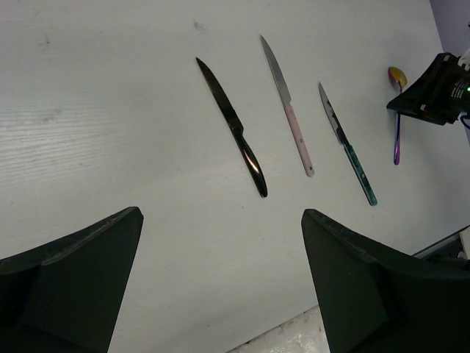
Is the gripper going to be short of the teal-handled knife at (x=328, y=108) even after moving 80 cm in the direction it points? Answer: No.
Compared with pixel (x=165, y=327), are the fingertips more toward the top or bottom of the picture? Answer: Top.
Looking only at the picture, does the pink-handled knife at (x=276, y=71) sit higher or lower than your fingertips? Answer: Higher.
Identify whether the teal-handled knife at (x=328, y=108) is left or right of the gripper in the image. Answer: Right.
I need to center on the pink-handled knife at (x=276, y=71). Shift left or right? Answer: Right.
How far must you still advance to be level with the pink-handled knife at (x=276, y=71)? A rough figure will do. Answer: 34 cm.
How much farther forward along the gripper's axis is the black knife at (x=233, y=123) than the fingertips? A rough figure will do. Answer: 24 cm.
